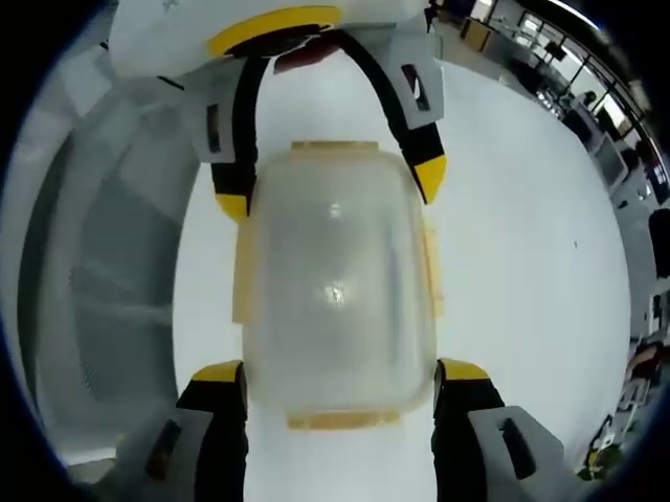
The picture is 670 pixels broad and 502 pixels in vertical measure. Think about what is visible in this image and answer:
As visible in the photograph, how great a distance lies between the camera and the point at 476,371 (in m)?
0.076

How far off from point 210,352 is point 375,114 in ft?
1.096

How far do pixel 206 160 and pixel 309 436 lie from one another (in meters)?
0.223

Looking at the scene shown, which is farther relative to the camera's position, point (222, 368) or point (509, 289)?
point (509, 289)

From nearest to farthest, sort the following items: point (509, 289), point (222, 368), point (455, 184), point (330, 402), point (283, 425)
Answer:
point (222, 368) → point (330, 402) → point (283, 425) → point (509, 289) → point (455, 184)

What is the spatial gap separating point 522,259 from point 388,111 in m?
0.241

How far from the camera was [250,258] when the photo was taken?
0.145 m

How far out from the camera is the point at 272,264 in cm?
14.7

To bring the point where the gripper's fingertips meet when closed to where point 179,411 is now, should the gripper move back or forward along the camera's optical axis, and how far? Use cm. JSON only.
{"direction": "back", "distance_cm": 8.2}

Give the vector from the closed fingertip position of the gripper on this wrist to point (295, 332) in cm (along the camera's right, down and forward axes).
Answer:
(-3.9, -0.6, 1.0)

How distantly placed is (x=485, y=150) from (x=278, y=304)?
1.105 feet

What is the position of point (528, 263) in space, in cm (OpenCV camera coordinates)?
(23.6, 0.8, 20.1)

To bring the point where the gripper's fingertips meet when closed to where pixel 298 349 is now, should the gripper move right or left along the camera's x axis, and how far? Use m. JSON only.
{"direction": "left", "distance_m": 0.037}

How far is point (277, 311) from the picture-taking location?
0.141 metres

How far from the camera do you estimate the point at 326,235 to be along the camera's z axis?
6.03 inches

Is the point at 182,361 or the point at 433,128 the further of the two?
the point at 182,361

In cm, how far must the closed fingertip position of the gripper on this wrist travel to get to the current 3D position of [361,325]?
1.6

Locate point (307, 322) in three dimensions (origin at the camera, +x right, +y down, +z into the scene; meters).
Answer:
(-0.020, 0.043, 0.139)

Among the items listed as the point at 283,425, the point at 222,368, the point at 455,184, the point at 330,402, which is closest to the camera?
the point at 222,368

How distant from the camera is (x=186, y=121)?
0.251 ft

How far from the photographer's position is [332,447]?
0.145 m

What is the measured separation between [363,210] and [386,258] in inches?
1.53

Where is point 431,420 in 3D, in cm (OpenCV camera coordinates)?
(8.8, 15.6, 15.3)

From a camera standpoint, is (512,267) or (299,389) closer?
(299,389)

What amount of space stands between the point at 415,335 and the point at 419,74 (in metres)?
0.151

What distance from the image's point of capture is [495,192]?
8.86 inches

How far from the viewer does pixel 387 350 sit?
0.439ft
